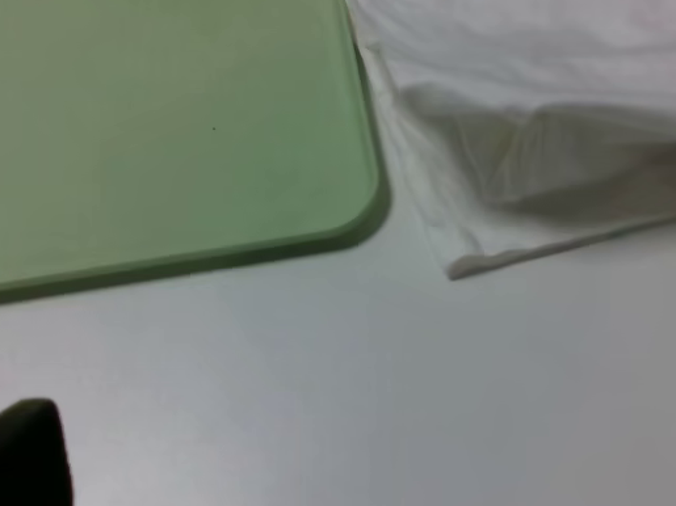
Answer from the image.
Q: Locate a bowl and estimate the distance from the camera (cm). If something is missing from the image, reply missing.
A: missing
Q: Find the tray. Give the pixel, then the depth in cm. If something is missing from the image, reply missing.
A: (137, 105), 45.7 cm
